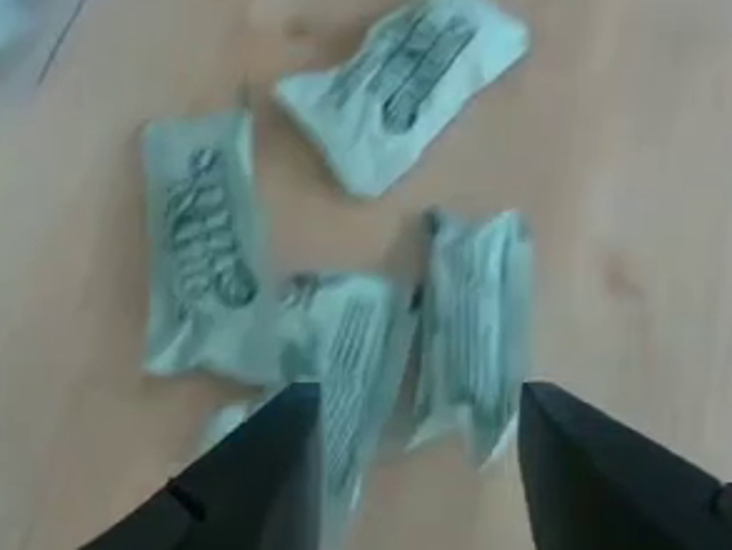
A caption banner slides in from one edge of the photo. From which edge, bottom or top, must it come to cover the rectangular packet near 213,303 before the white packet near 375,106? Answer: bottom
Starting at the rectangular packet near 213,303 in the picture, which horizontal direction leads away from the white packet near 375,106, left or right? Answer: left
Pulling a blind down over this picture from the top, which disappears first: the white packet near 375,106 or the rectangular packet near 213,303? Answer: the white packet
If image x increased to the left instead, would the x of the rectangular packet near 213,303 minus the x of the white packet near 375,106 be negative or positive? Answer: positive
